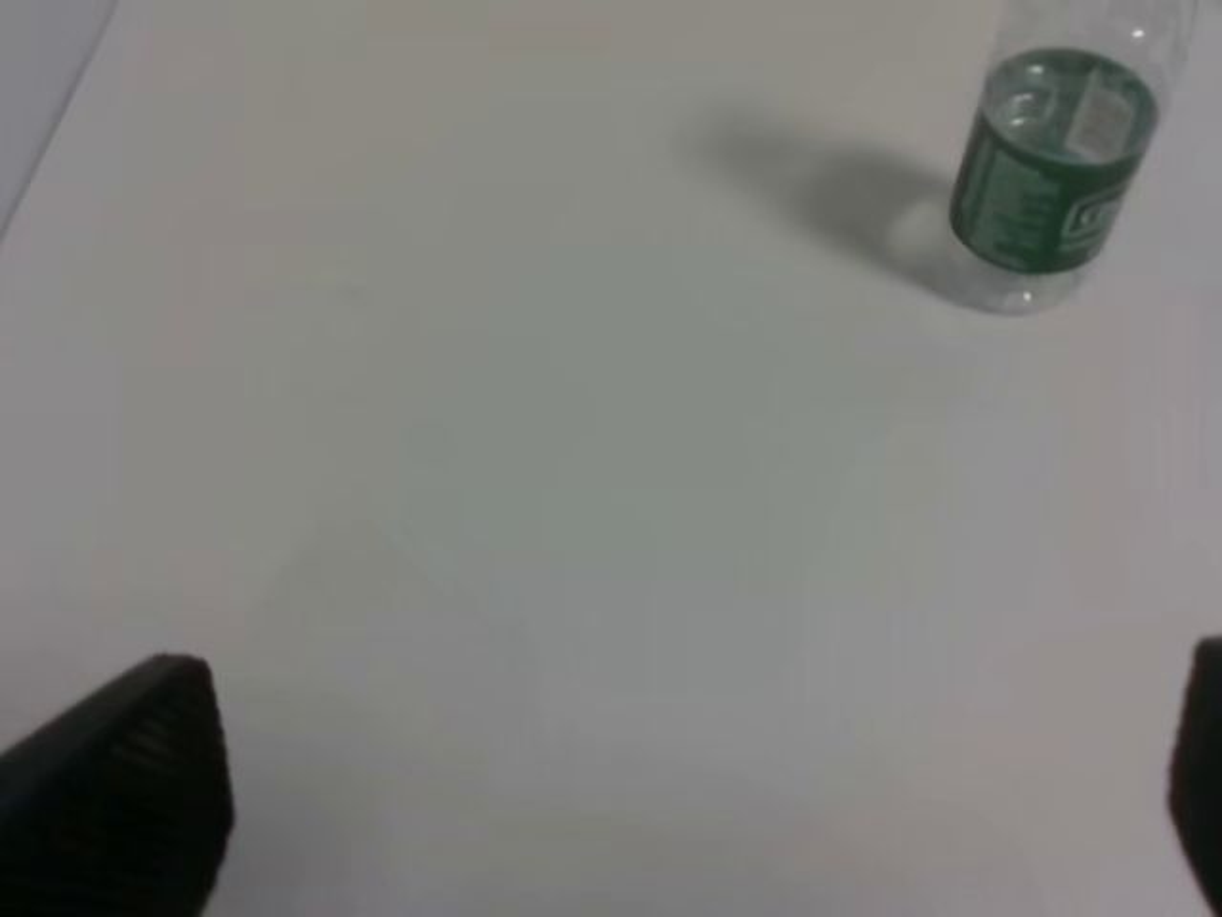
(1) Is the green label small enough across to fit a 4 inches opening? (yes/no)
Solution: Yes
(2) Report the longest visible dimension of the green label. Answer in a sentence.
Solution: It measures roughly 3 inches.
